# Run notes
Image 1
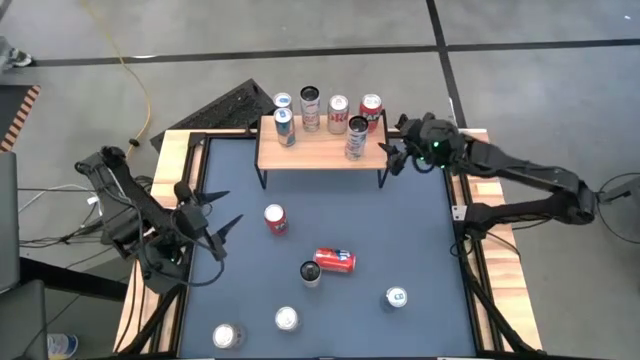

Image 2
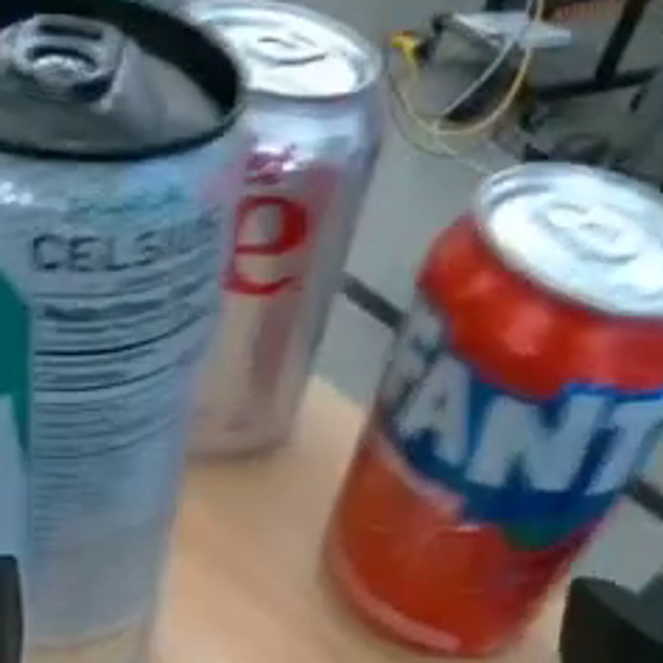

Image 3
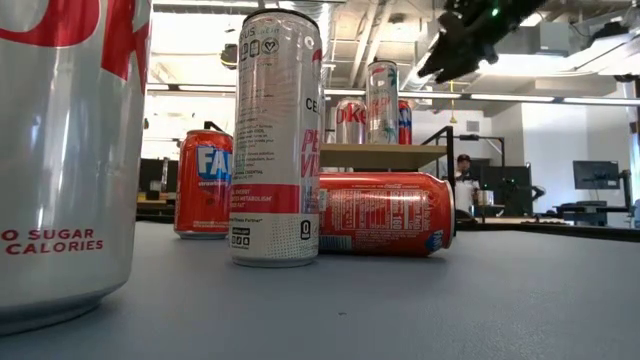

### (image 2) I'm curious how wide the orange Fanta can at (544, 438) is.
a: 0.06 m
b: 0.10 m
a

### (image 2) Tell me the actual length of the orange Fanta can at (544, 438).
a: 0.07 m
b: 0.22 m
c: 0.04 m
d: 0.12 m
d

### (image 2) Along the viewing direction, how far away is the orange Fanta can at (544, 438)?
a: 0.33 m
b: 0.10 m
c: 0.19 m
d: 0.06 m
c

